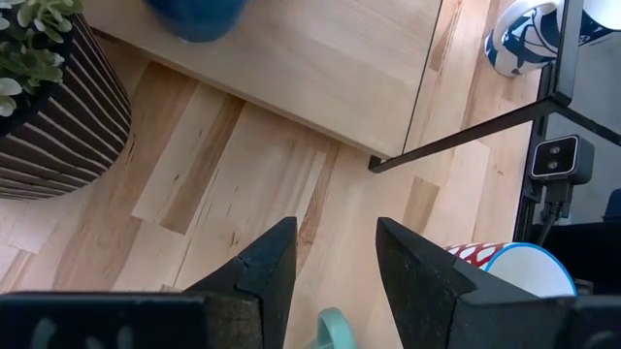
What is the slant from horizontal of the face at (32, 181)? 88°
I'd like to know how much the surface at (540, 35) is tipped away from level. 85°
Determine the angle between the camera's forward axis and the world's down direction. 19°
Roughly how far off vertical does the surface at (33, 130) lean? 2°
